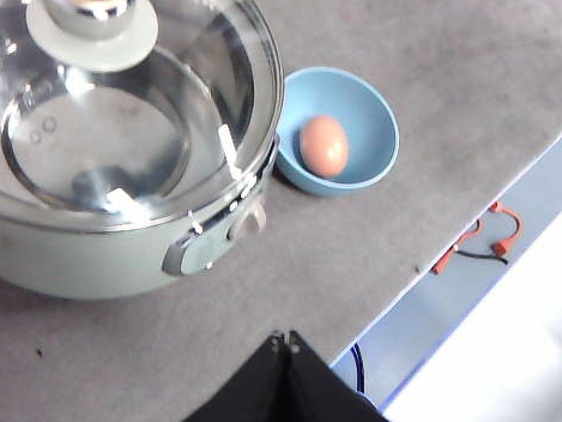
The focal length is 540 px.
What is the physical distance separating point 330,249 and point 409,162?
5.32 inches

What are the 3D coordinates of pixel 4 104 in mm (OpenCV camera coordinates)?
(-200, -77, 402)

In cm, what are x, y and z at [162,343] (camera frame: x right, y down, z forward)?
(-9.1, 10.1, 41.2)

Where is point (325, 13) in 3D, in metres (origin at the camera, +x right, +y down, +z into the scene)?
(0.048, -0.214, 0.606)

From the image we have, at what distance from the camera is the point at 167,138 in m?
0.445

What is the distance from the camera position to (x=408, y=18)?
24.98 inches

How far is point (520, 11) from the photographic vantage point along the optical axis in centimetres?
68.9

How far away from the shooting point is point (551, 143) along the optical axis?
607 millimetres

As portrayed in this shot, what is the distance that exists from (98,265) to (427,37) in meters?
0.467

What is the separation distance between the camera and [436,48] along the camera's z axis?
0.625 m

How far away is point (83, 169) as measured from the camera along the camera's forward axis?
1.361 feet

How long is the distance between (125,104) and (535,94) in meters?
0.459

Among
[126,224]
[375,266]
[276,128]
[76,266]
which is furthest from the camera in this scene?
[375,266]

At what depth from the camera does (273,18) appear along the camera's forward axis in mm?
583

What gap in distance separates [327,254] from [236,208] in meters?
0.156

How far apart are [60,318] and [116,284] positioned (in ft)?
0.249

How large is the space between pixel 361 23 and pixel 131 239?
1.347 feet

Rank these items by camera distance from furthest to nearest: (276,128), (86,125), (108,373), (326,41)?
(326,41) > (86,125) > (108,373) > (276,128)

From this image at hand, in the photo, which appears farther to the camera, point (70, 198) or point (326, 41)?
point (326, 41)

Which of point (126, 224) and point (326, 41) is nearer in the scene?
point (126, 224)

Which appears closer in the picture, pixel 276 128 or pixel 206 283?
pixel 276 128

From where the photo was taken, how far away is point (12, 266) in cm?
33.7

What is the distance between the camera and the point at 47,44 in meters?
0.304
